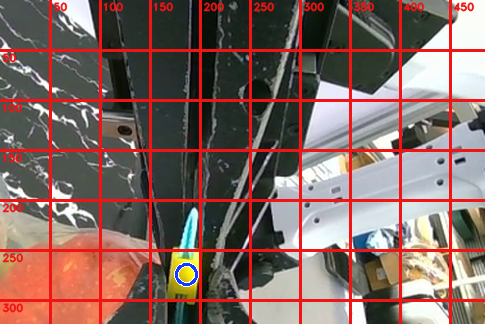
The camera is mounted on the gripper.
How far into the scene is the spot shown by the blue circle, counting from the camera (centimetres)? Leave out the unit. 13.7
